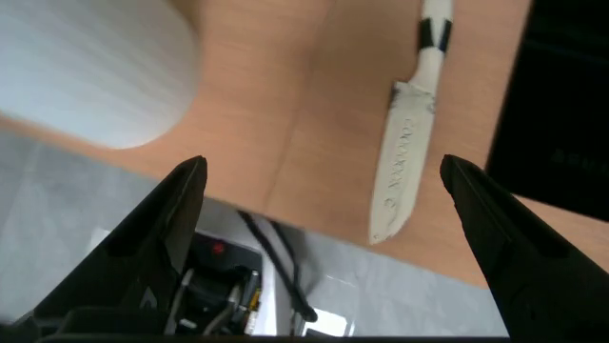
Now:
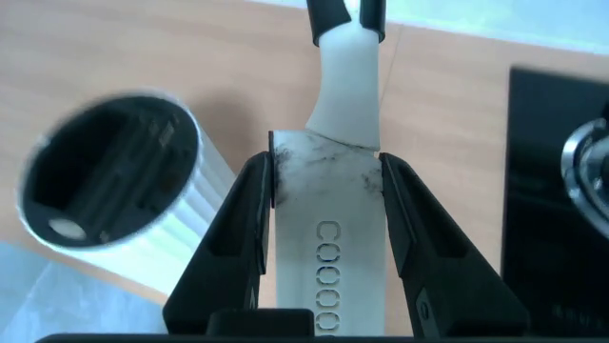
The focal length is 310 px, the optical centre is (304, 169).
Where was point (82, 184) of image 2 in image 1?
out of view
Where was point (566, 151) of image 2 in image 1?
out of view
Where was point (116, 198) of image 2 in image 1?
out of view
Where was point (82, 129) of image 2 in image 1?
out of view
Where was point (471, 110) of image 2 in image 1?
out of view
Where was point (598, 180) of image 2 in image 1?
out of view
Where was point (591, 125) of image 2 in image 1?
out of view
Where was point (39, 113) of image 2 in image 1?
out of view
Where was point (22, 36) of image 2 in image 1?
out of view
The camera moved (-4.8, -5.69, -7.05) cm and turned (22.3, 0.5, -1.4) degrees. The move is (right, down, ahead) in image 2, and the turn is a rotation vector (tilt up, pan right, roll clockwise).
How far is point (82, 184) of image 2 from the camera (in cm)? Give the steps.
Match in image 1: out of view, so can't triangulate
Depth by eye ≈ 26.3 cm
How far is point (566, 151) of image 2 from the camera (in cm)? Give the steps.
Match in image 1: out of view, so can't triangulate
Depth by eye ≈ 44.3 cm
